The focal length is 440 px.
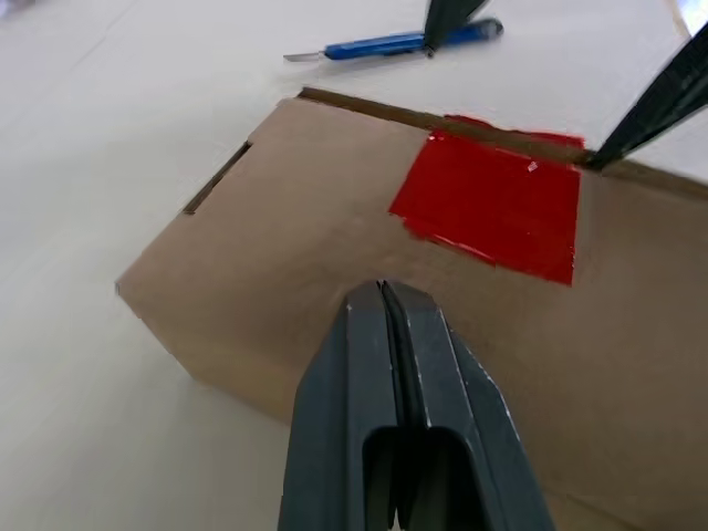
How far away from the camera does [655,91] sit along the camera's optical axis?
115 mm

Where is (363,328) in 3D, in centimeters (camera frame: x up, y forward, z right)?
(-1.0, 7.5, 0.2)

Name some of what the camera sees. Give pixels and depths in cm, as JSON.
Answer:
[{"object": "blue cutter", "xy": [404, 44], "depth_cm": 25.4}]

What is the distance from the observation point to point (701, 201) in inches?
4.49

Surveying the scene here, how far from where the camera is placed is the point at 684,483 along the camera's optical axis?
7.7 cm

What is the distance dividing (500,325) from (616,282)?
32 millimetres

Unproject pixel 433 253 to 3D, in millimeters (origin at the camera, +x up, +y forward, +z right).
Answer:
(3, 108, 19)

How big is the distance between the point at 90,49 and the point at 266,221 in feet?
0.907

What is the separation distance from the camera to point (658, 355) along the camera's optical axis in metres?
0.091

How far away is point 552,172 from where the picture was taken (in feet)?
0.404

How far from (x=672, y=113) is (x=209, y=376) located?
0.487 feet

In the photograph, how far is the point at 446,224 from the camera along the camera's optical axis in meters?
0.113

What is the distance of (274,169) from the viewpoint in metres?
0.127

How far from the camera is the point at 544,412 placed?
3.33 inches

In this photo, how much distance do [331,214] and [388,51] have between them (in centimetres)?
18.1
